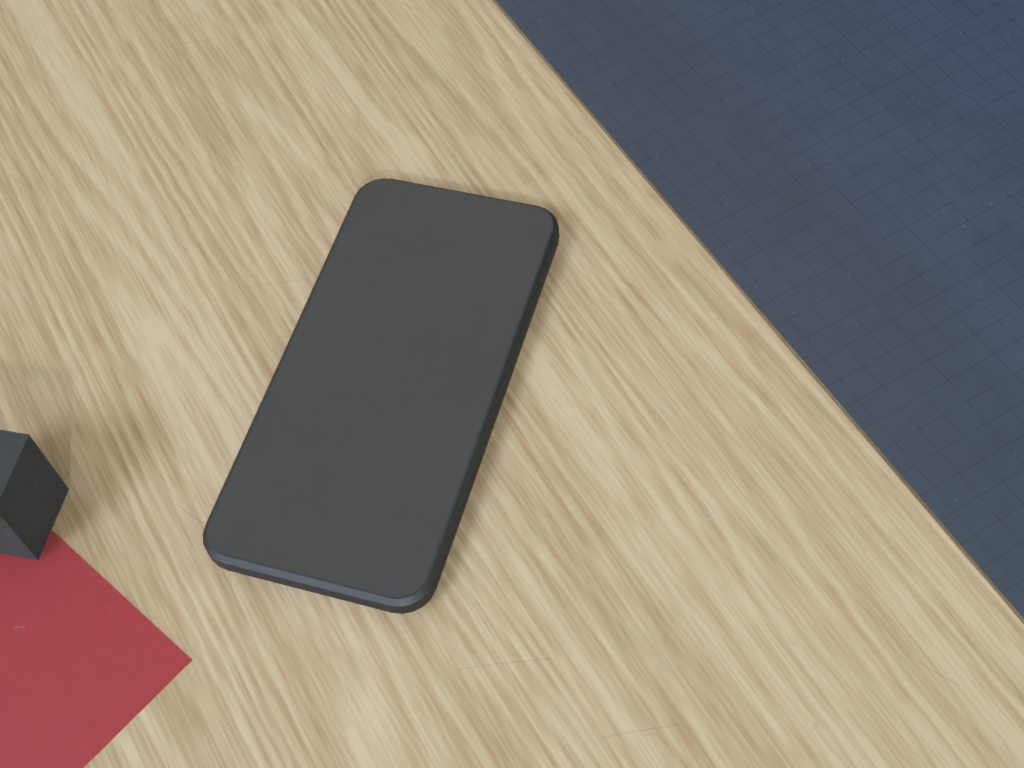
> farther from camera: the point at [288, 443] than the point at [516, 135]?
A. No B. Yes
A
> Give me the range from the camera to the phone at [385, 397].
A. 25.0 cm B. 42.2 cm
B
> Tell me the depth offset from the point at [504, 166] to the point at [999, 512].
A. 165.2 cm B. 78.4 cm C. 37.2 cm
B
> Depth to the point at [921, 140], please.
A. 72.0 cm B. 149.4 cm C. 103.7 cm D. 49.9 cm
B
> Give the depth of the point at [475, 398] relative to the camera.
A. 41.9 cm B. 90.1 cm
A
